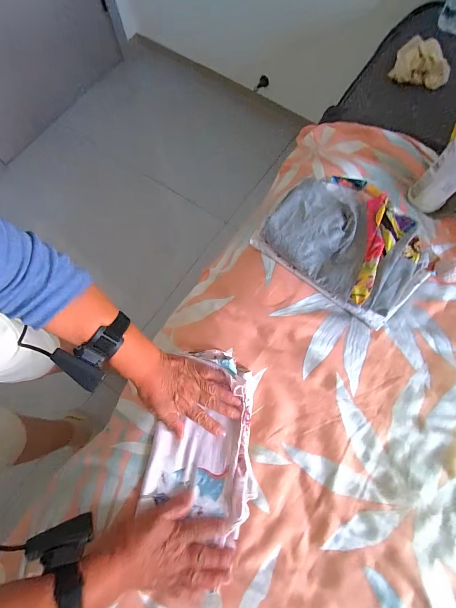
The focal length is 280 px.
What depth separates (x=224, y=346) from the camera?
48.3 cm

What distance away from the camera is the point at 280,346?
0.466m

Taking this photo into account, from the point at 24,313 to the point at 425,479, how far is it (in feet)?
1.897

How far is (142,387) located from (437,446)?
0.449m

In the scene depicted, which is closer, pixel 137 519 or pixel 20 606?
pixel 20 606

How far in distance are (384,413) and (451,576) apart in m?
0.216

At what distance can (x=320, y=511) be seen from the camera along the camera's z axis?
0.409m

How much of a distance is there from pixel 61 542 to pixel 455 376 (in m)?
0.596

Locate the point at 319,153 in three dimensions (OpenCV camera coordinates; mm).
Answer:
(186, -308, 586)

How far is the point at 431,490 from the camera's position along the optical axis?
0.410 m

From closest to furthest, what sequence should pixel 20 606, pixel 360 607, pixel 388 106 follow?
pixel 20 606, pixel 360 607, pixel 388 106

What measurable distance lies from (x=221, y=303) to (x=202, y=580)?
15.51 inches

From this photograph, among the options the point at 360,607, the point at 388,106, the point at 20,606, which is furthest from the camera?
the point at 388,106

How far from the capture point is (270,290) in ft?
1.582

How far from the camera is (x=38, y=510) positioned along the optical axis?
40.4cm

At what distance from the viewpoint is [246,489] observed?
0.402 meters

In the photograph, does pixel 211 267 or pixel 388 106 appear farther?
pixel 388 106

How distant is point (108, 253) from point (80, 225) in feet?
0.596

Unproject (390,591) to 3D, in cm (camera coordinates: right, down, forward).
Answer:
(21.9, 38.7, 37.7)

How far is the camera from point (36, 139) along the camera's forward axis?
1.118 m

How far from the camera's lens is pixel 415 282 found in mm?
450

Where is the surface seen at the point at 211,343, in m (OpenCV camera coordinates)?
(-0.030, 0.069, 0.488)

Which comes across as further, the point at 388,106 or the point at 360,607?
the point at 388,106
